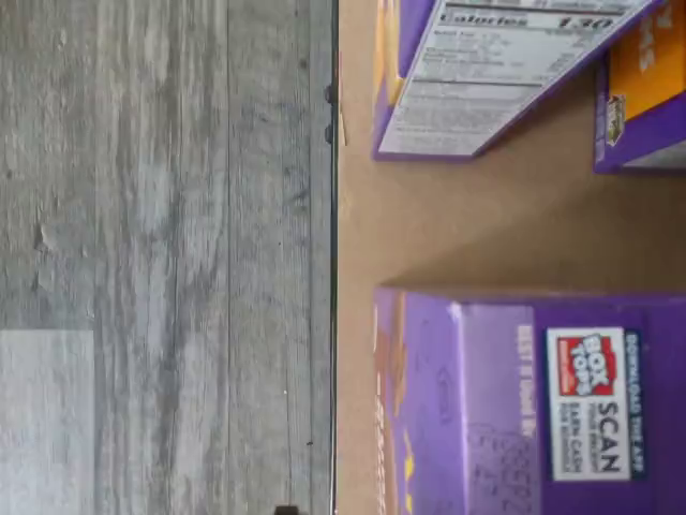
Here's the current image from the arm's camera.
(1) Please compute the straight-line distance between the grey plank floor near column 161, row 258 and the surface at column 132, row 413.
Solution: 90 millimetres
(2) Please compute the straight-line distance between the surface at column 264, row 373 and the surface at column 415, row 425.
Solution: 231 millimetres
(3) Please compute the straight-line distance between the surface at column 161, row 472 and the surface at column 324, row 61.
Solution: 254 millimetres
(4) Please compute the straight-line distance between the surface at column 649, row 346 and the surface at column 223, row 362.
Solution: 297 millimetres
